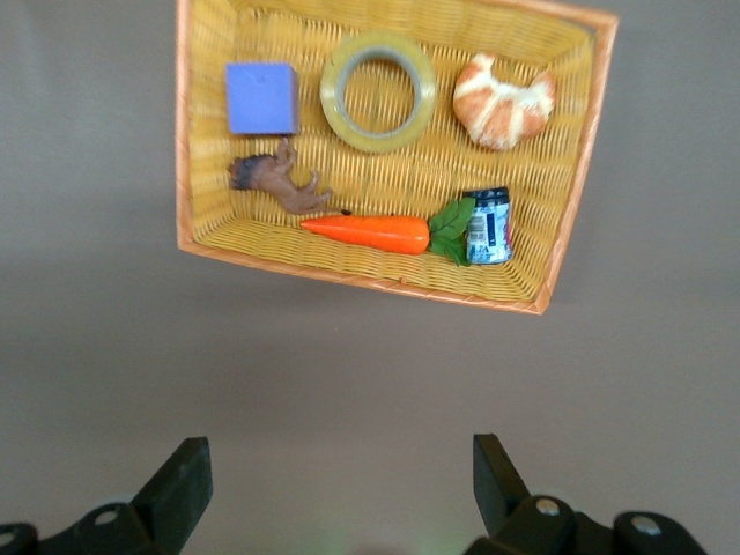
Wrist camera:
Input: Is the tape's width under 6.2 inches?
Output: Yes
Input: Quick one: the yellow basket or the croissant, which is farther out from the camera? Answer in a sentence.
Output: Of the croissant and the yellow basket, the one farther from the camera is the yellow basket.
